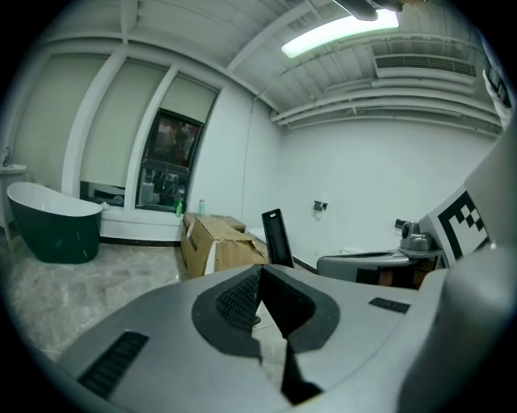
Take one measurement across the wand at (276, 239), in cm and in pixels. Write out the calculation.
Actual size ≈ 4.2 cm
Edges: (265, 242), (287, 237)
Apparent size = √((287 - 265)² + (242 - 237)²) = 23 px
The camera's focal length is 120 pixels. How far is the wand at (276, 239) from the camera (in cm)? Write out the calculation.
Depth = focal length × actual size / apparent size = 120 × 4.2 / 23 = 21.9 cm
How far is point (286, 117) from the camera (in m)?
2.06
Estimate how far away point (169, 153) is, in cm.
142.5
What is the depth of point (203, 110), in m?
1.49
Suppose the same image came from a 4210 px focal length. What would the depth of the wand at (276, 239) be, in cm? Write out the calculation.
Depth = focal length × actual size / apparent size = 4210 × 4.2 / 23 = 768.8 cm
